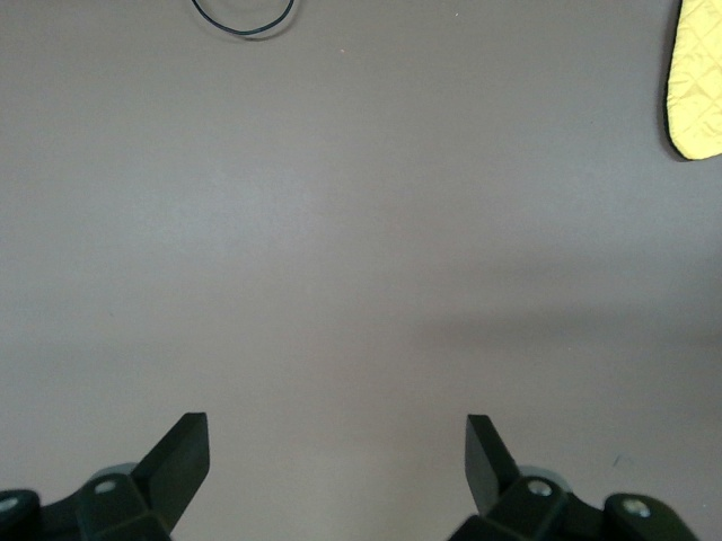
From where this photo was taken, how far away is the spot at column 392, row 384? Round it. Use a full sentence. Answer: The depth of the spot at column 392, row 384 is 24 inches.
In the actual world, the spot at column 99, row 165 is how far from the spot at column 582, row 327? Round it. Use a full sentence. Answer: The distance from the spot at column 99, row 165 to the spot at column 582, row 327 is 28 inches.
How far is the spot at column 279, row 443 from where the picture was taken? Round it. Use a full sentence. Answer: The spot at column 279, row 443 has a depth from the camera of 25 inches.
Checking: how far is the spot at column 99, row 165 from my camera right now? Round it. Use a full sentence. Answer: The z-distance from the camera to the spot at column 99, row 165 is 24 inches.
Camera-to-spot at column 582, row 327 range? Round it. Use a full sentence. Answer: In this image, the depth of the spot at column 582, row 327 is roughly 24 inches.
